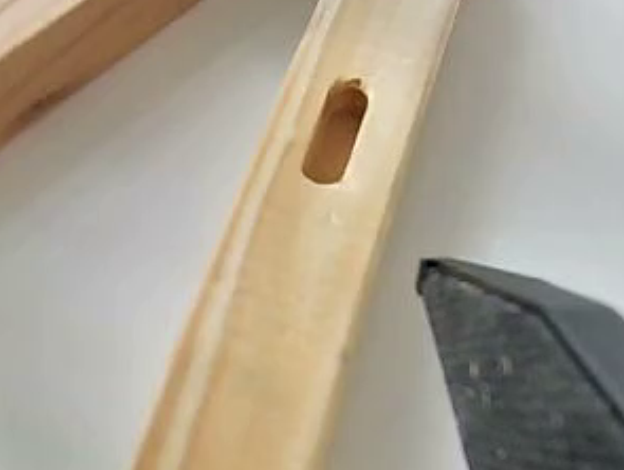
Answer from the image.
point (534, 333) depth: 73 millimetres
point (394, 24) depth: 168 millimetres
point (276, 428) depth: 116 millimetres
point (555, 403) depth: 70 millimetres
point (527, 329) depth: 75 millimetres
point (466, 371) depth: 91 millimetres
